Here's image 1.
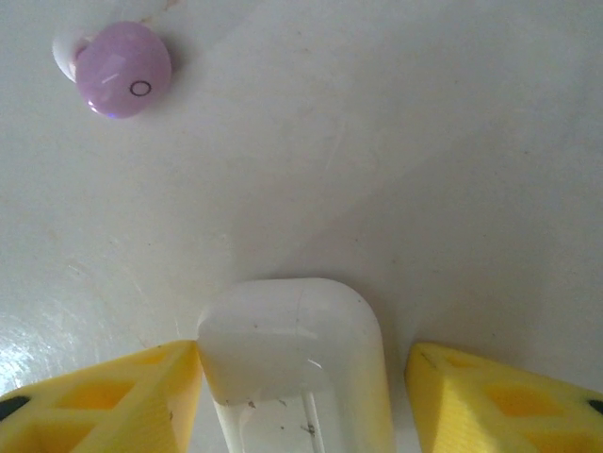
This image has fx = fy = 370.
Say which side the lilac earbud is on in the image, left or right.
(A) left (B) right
A
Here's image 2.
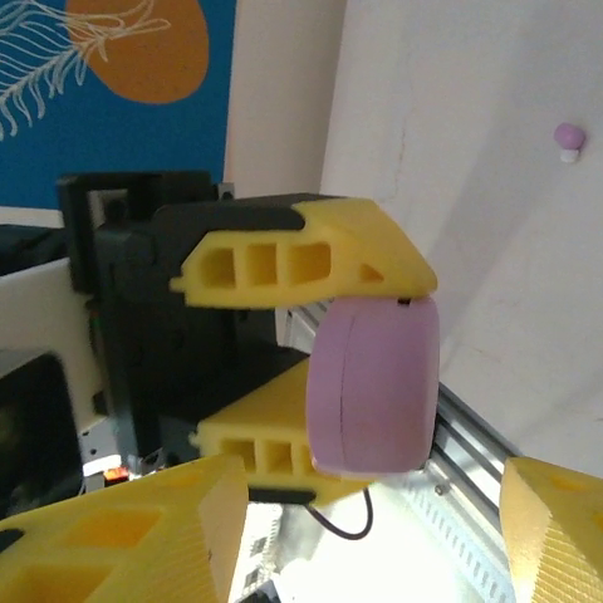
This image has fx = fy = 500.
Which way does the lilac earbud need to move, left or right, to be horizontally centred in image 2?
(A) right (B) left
B
